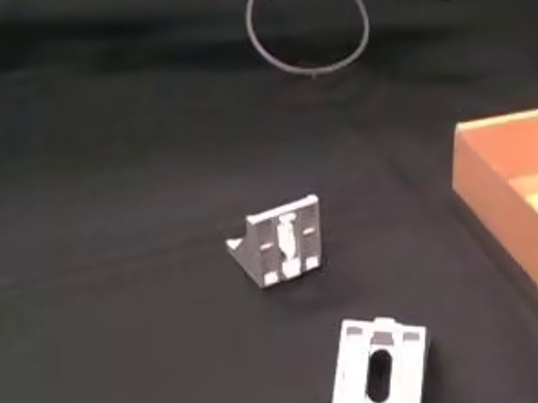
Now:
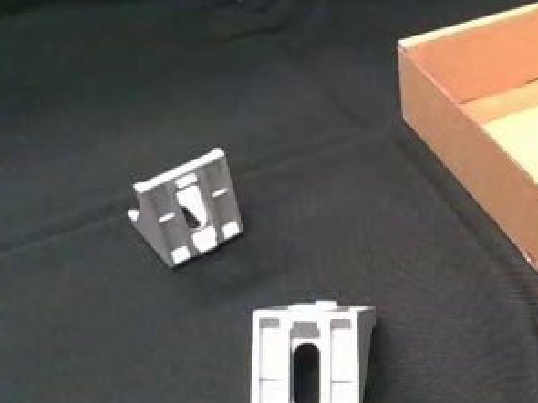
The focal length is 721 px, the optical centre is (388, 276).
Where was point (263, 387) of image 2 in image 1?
[345, 381]
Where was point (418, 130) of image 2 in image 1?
[465, 197]
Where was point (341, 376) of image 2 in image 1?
[408, 377]
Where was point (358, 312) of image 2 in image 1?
[423, 329]
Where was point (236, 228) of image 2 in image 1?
[316, 262]
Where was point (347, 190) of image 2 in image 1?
[406, 240]
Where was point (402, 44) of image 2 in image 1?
[459, 127]
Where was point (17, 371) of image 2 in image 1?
[138, 357]
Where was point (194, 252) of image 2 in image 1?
[281, 277]
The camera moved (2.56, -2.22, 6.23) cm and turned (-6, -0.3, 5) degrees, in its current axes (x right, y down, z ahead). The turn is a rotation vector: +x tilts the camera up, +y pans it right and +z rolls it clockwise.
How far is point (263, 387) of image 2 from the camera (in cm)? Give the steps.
Same point in image 1: (345, 381)
Lens distortion: small
With the camera's turn undone = (345, 381) rotated by (6, 0.3, -5) degrees = (355, 308)
Shift in x = 355 − 263 = 92 px
Pixels from centre = 355 − 388 = -33 px
Depth = (focal length × move right − pixels from centre × move ahead) / shift = (721 × 2.56 − (-33) × 6.23) / 92 = (1845.76 − (-205.59)) / 92 = 2051.35 / 92 = 22.3 cm
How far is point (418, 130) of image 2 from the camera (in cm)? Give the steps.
Same point in image 1: (465, 197)
Lens distortion: small
With the camera's turn undone = (465, 197) rotated by (6, 0.3, -5) degrees = (460, 113)
Shift in x = 460 − 418 = 42 px
Pixels from centre = 460 − 388 = 72 px
Depth = (focal length × move right − pixels from centre × move ahead) / shift = (721 × 2.56 − 72 × 6.23) / 42 = (1845.76 − 448.56) / 42 = 1397.2 / 42 = 33.3 cm
